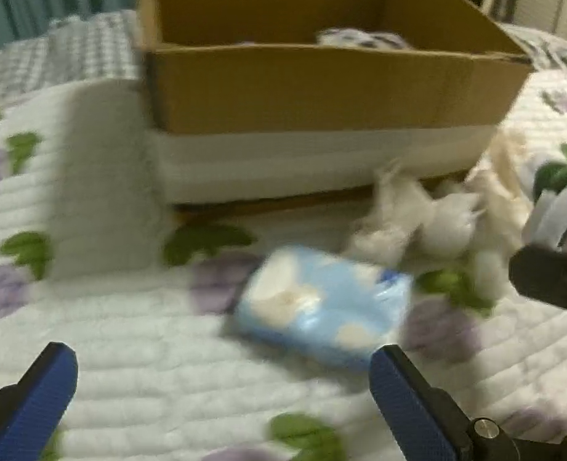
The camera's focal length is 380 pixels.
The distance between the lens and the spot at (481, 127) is 20.5 cm.
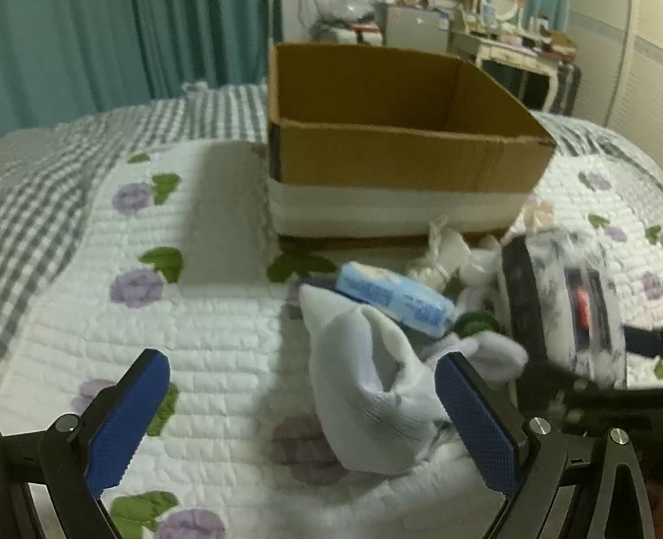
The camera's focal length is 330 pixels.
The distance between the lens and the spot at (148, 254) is 24.4 cm.
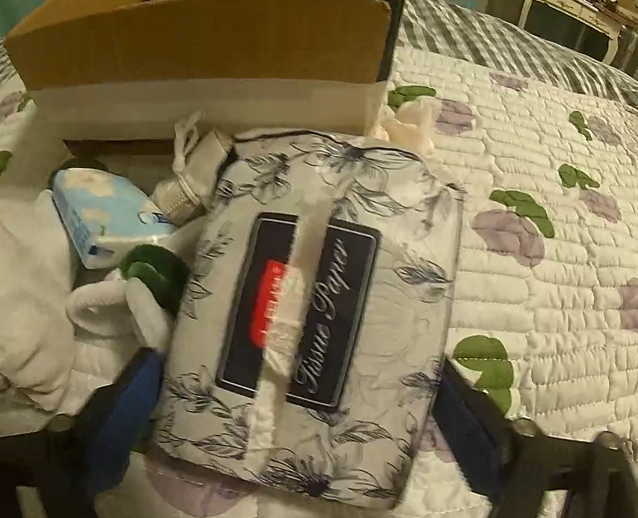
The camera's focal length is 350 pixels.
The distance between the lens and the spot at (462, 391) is 8.8 cm.
